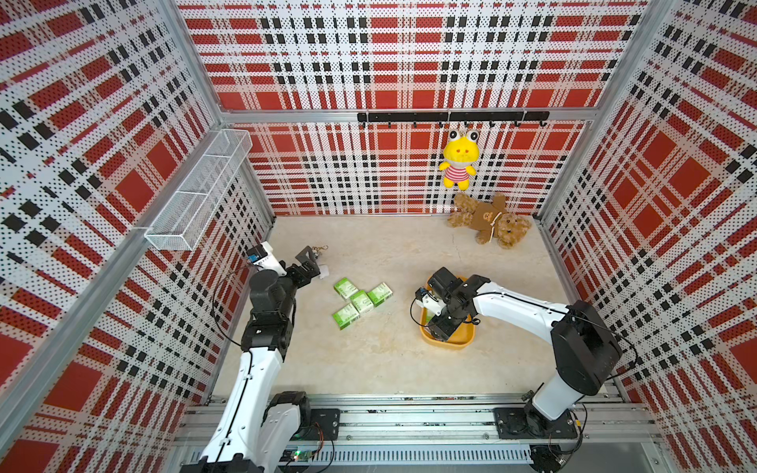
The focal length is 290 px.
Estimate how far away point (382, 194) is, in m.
1.217
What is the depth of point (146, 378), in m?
0.654
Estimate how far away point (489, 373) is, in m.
0.840
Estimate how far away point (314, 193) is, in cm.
120.7
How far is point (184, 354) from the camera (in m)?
0.773
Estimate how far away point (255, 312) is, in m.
0.570
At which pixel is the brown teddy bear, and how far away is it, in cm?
(491, 221), 111.2 cm
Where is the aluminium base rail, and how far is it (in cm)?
(381, 431), 74.3 cm
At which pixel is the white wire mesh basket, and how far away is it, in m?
(179, 225), 0.697 m
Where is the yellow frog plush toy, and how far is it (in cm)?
(457, 168), 99.9 cm
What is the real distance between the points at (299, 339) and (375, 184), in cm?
64.3
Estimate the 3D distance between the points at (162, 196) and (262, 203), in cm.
48.5
